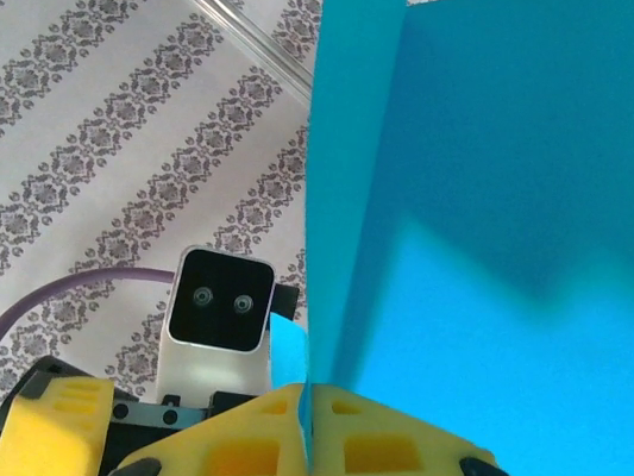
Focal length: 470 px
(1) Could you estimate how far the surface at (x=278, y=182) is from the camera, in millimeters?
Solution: around 813 mm
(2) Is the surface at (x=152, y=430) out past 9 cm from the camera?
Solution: yes
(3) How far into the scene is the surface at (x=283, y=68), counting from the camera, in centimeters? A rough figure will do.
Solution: around 81 cm
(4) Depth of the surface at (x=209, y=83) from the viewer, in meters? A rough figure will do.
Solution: around 0.77 m
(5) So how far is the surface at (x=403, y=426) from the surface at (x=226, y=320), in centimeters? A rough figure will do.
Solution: around 15 cm
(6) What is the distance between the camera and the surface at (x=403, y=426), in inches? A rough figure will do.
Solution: around 3 in
